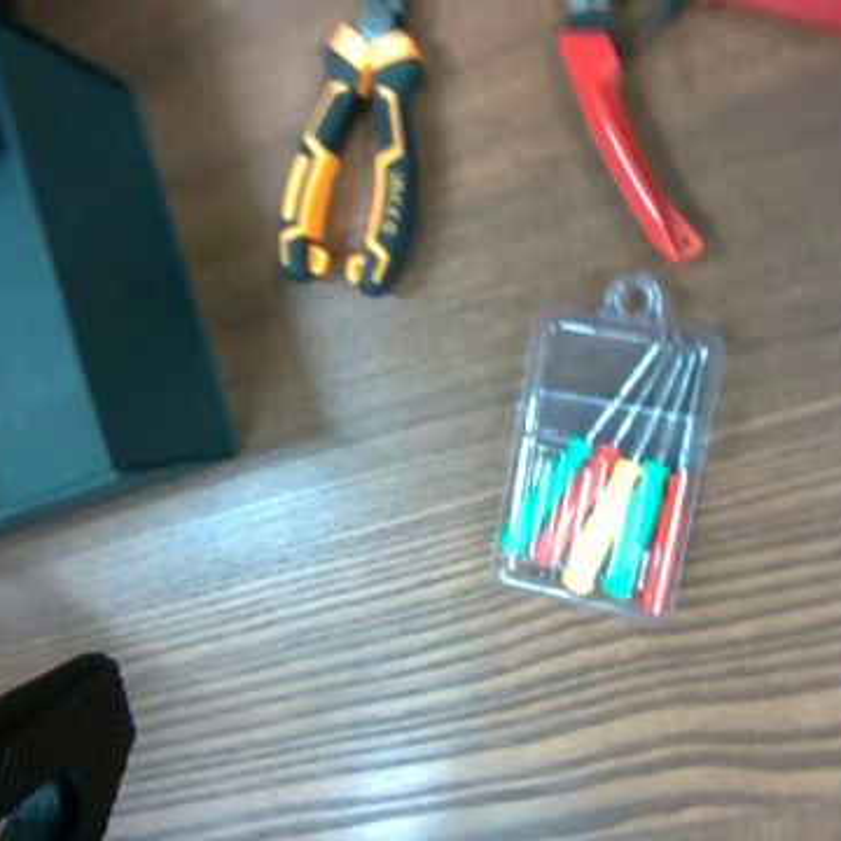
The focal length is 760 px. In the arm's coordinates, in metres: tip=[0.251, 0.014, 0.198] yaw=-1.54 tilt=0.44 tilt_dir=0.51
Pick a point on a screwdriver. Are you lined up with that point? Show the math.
Screwdriver: pixel (603, 526)
Spot straight below the gripper: (608, 489)
Gap right in the image: about -0.001 m
Gap up in the image: about -0.014 m
Image right, in the arm's axes = (cos(yaw), sin(yaw)) = (cos(-1.54), sin(-1.54)) = (0.031, -1.000)
Image up, in the arm's axes = (-sin(yaw), cos(yaw)) = (1.000, 0.031)
Move = gap right * image right + gap up * image up = -0.001 * (0.031, -1.000) + (-0.014) * (1.000, 0.031) = (-0.014, 0.001) m
Target = tip + move = (0.251, 0.014) + (-0.014, 0.001) = (0.237, 0.015) m
Distance to move = sqrt((-0.014)^2 + 0.001^2) = 0.014 m
Lined up (within 0.02 m)? 0.014 < 0.02, so yes
